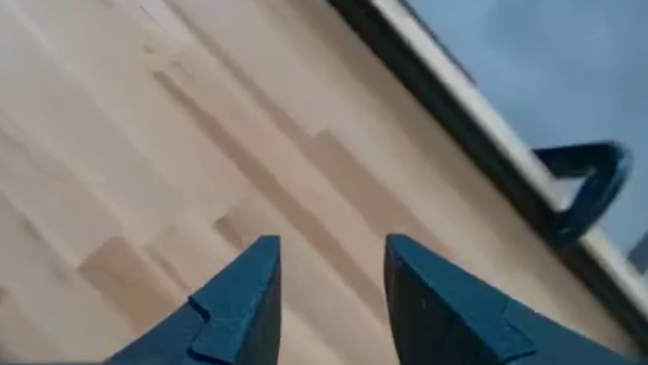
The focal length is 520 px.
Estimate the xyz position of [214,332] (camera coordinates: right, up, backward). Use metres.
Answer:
(-0.014, -0.019, -0.064)

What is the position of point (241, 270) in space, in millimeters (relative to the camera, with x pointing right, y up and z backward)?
(-14, -14, -85)

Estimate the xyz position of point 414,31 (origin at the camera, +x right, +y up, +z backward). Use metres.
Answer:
(0.071, 0.120, -0.411)

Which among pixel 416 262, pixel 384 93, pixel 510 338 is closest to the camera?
pixel 510 338

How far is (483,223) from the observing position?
0.429 m

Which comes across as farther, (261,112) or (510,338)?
(261,112)

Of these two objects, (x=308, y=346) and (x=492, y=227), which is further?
(x=492, y=227)

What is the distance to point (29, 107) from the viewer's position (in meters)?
0.356

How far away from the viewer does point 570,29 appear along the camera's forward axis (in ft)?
4.742

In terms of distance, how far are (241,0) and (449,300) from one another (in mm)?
361

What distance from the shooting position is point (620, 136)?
1468 millimetres

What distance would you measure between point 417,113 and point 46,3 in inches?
11.57

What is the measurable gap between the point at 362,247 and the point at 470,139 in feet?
0.400

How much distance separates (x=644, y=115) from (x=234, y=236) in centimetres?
147.5

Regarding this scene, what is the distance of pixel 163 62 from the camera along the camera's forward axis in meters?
0.378

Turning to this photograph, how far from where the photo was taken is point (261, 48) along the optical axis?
0.394 m

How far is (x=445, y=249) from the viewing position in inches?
16.61

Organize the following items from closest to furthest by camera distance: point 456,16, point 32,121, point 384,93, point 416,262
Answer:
point 416,262
point 32,121
point 384,93
point 456,16

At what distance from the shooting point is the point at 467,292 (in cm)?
8.1

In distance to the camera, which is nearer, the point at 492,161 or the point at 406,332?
the point at 406,332

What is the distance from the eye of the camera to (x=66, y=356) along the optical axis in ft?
1.174

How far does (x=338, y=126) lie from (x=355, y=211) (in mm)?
67

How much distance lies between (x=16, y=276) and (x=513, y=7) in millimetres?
1391
